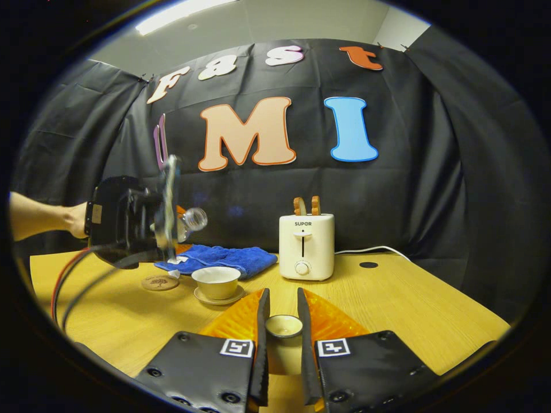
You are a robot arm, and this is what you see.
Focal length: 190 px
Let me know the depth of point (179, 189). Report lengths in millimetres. 731mm
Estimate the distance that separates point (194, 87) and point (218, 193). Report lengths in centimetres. 69.1cm
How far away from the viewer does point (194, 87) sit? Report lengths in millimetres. 699mm
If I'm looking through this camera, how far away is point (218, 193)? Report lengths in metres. 0.695m
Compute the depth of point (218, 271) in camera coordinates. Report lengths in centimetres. 32.5cm
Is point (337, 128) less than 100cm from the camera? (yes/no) Yes
